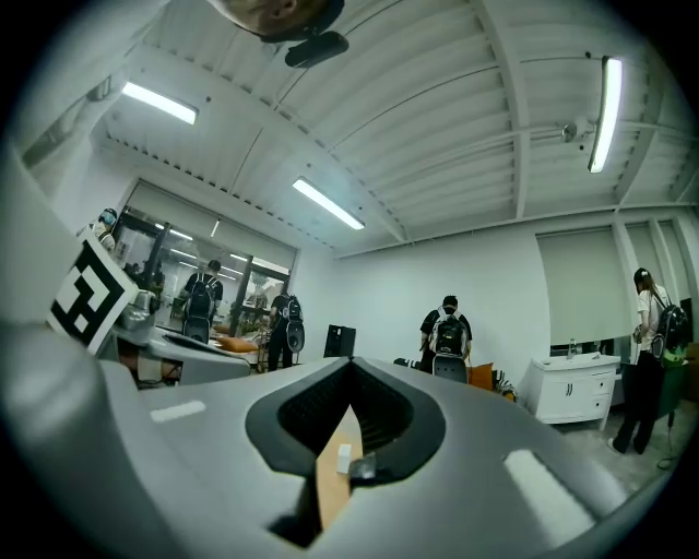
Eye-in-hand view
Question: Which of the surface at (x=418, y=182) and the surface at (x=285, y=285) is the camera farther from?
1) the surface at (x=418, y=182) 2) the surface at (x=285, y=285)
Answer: 2

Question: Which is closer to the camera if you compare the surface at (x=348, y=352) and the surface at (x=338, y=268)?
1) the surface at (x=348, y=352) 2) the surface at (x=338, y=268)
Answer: 1

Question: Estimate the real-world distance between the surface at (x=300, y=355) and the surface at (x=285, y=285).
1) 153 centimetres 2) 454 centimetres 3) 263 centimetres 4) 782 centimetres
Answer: 1

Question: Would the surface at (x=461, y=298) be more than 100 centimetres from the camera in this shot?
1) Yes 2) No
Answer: 1

